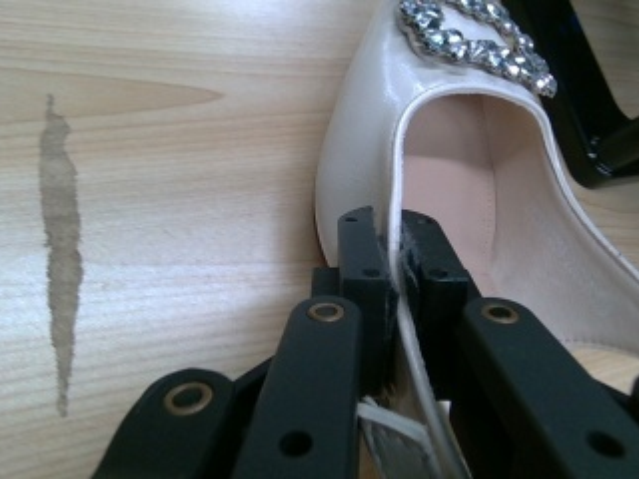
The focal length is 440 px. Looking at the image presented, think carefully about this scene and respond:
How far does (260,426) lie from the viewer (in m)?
0.052

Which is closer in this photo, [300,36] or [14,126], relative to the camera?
[14,126]

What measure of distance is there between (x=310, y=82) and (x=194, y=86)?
0.146 feet

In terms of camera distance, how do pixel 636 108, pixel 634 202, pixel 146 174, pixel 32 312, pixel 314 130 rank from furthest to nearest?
1. pixel 636 108
2. pixel 634 202
3. pixel 314 130
4. pixel 146 174
5. pixel 32 312

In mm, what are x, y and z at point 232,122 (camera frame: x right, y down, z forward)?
(-30, -41, 155)

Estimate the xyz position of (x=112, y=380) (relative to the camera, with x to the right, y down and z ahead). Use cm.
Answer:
(-5.6, 3.8, 11.9)

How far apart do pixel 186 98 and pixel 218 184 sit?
33 millimetres

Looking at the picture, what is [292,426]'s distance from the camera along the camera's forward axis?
52mm

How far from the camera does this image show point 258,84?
16.3cm

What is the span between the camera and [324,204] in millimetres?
137

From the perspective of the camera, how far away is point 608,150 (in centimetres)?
19.4

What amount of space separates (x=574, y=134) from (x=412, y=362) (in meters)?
0.178

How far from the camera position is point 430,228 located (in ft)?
0.318

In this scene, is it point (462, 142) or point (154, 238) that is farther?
point (462, 142)

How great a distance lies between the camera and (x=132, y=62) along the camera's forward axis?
0.489ft

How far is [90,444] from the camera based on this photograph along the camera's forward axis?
11.4cm

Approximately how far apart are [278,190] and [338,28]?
83mm

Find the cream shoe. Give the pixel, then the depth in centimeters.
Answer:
[478, 170], 17.4 centimeters
